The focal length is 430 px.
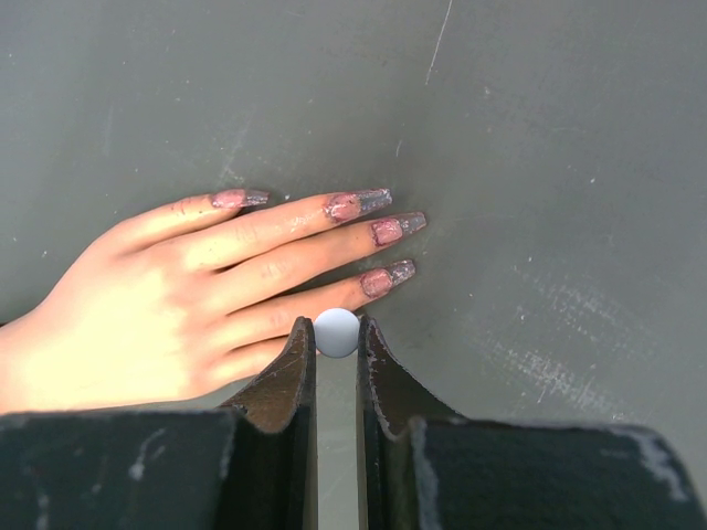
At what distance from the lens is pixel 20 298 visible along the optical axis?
23.6 cm

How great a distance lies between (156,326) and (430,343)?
0.377ft

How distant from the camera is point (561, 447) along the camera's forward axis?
33 mm

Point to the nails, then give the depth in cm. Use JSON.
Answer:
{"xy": [387, 231], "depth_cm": 17.5}

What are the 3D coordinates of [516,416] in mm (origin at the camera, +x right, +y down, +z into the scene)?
(68, 61, 178)

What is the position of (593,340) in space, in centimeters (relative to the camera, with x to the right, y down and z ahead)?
(9.6, 2.9, 17.1)

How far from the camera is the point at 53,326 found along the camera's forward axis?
18.7 cm

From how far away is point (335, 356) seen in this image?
0.130 metres

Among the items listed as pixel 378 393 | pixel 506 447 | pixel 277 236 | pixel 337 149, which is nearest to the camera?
pixel 506 447

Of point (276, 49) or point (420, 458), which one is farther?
point (276, 49)

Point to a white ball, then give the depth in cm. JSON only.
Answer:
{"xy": [337, 335], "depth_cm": 13.1}

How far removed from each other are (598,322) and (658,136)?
0.075 m

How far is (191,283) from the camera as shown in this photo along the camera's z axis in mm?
178

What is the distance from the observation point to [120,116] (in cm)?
21.8

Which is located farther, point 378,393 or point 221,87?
point 221,87

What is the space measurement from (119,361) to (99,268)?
0.041m

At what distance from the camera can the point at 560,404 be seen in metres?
0.174

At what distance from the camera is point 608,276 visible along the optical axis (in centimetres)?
16.9

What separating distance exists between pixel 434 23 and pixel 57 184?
8.11 inches
